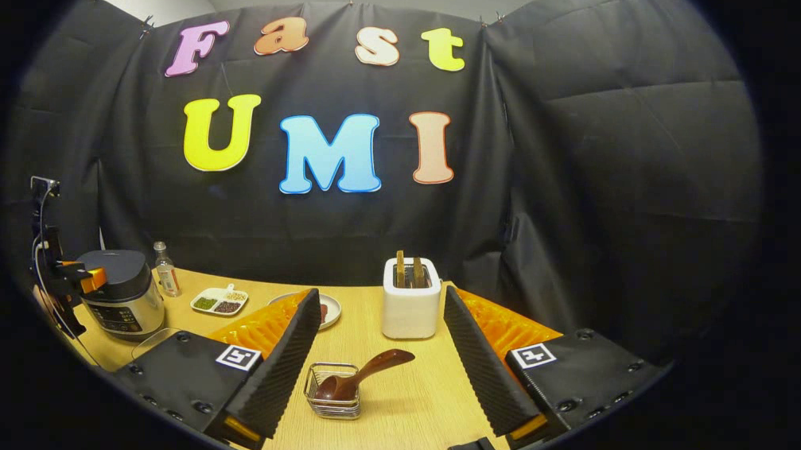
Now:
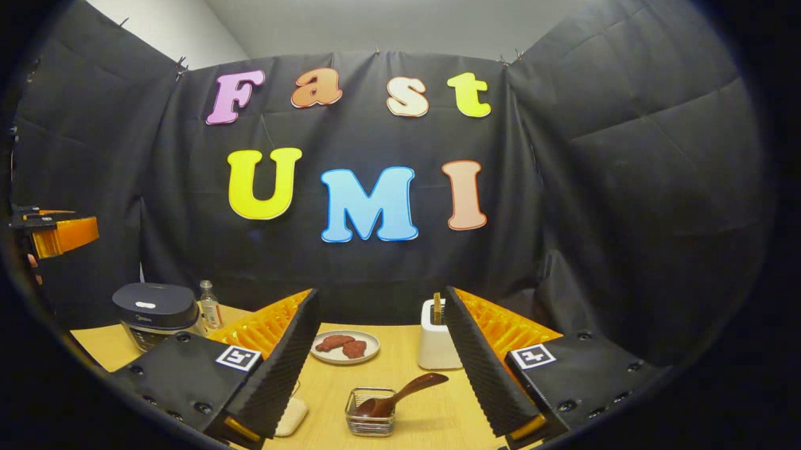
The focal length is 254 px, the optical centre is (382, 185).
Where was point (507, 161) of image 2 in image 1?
[478, 117]
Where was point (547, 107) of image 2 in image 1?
[524, 68]
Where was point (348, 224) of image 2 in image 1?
[307, 174]
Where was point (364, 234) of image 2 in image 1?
[324, 185]
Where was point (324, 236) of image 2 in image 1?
[282, 187]
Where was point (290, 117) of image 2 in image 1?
[252, 64]
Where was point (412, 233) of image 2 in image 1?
[375, 184]
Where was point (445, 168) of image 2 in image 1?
[413, 118]
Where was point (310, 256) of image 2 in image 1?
[267, 210]
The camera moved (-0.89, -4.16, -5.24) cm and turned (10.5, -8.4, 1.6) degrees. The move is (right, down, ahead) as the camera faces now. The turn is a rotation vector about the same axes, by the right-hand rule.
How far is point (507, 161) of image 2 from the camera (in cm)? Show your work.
Match in image 1: (478, 117)
Lens distortion: too large to triangulate
Depth by eye ≈ 102.2 cm
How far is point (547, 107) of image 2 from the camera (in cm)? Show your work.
Match in image 1: (524, 68)
Lens distortion: too large to triangulate
Depth by eye ≈ 85.1 cm
